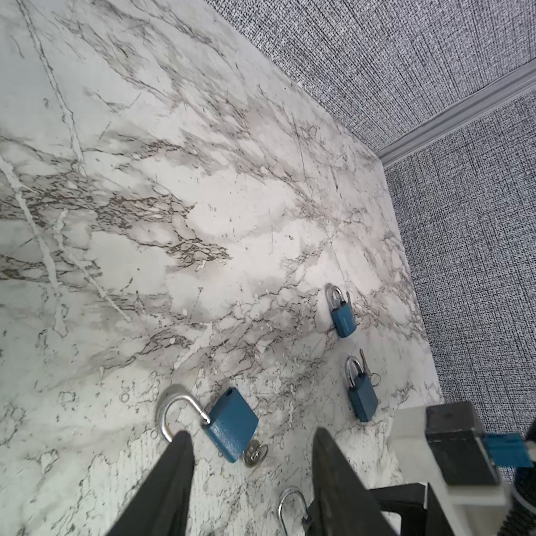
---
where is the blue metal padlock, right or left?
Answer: right
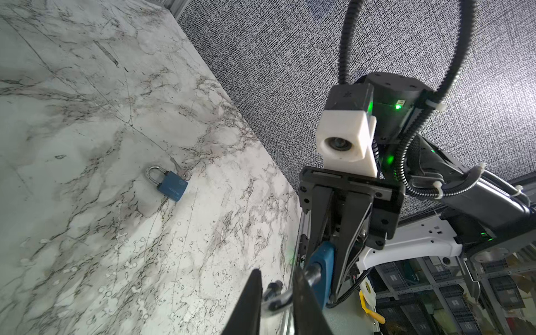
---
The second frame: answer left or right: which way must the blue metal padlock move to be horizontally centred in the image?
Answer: right
